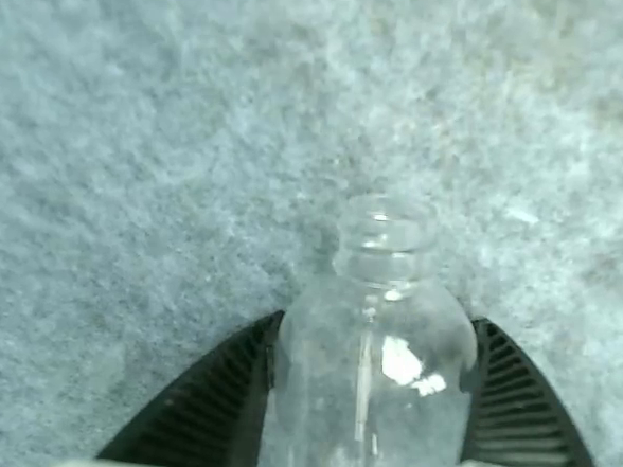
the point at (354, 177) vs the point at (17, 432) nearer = the point at (354, 177)
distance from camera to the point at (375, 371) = 10.4 centimeters
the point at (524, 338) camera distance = 12.0 centimeters
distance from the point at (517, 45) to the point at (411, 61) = 2.2 centimeters
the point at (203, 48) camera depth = 10.0 centimeters
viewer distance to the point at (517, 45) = 9.7 centimeters
